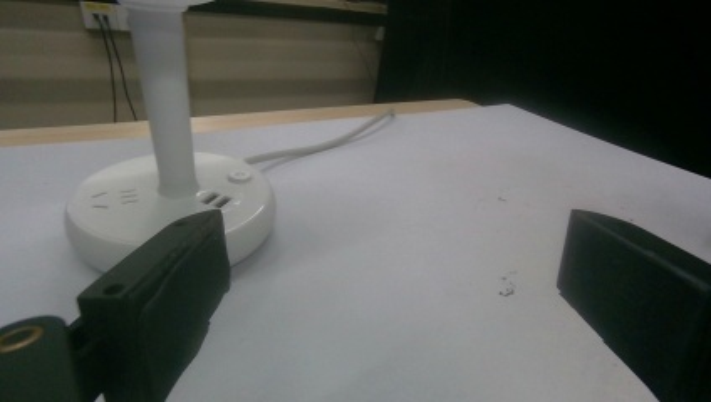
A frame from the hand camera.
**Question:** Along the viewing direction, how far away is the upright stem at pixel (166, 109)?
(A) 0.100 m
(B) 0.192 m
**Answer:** B

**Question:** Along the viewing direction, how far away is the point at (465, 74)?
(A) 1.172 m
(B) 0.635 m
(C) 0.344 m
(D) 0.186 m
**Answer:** A

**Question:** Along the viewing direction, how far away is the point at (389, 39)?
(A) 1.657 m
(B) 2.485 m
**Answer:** A

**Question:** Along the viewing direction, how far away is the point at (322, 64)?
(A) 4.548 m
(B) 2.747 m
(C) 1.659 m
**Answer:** C

